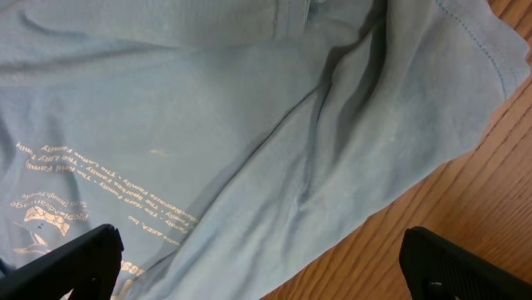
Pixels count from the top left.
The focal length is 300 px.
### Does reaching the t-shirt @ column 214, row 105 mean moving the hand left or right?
Left.

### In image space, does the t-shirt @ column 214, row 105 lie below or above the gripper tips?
Above.

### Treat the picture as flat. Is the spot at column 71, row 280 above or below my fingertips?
Below.

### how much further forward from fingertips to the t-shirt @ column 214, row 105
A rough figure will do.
About 13 cm.

